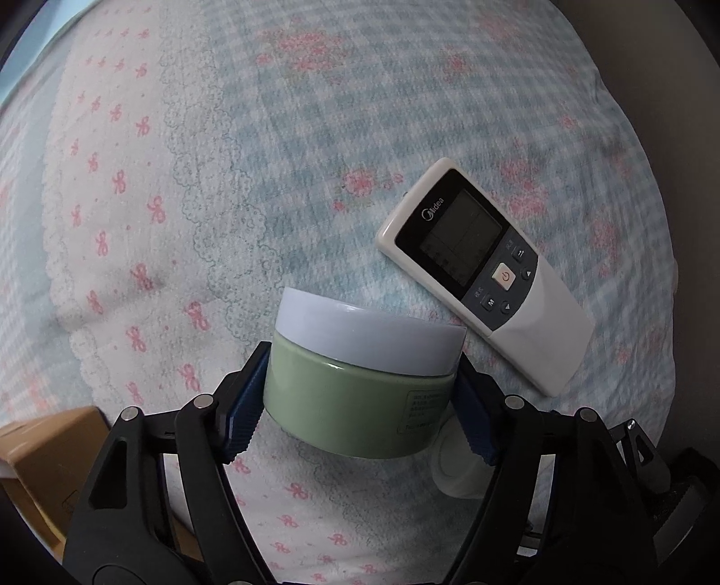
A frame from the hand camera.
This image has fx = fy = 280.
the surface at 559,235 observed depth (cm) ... 12.2
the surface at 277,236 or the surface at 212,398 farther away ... surface at 277,236
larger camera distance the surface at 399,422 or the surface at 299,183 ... surface at 299,183
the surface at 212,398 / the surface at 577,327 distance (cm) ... 18.0
